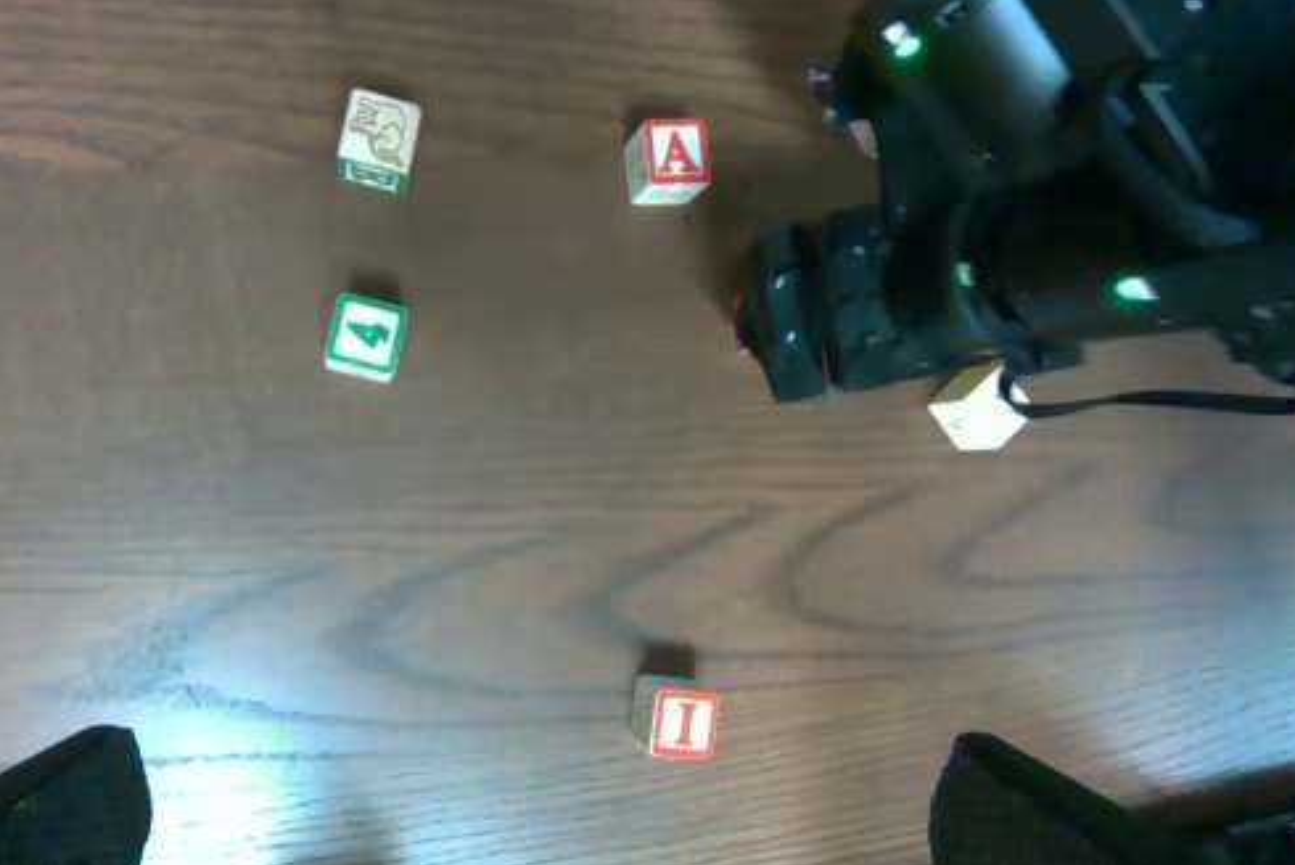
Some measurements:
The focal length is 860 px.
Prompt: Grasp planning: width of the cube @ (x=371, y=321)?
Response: About 0.030 meters

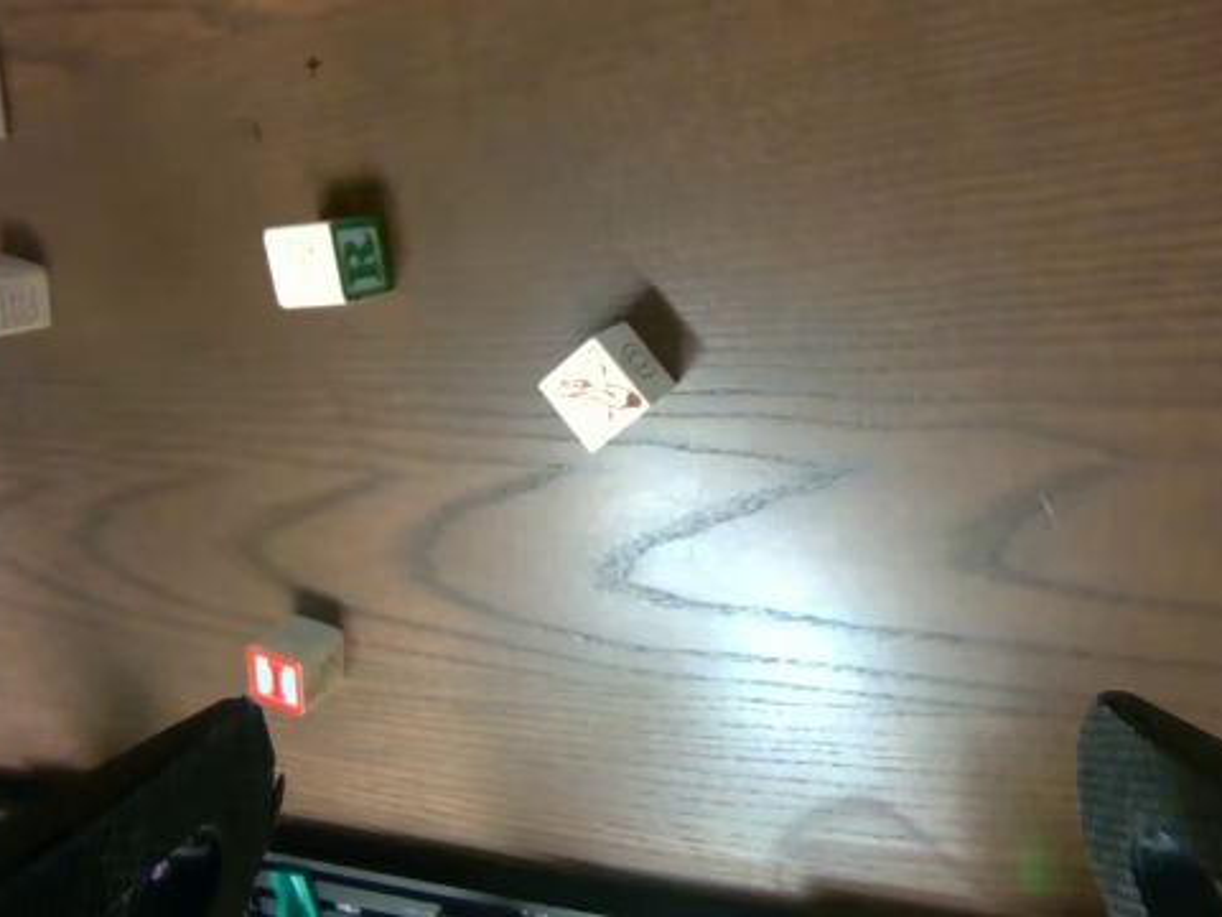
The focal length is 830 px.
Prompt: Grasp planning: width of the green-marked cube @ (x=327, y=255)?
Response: About 0.029 meters

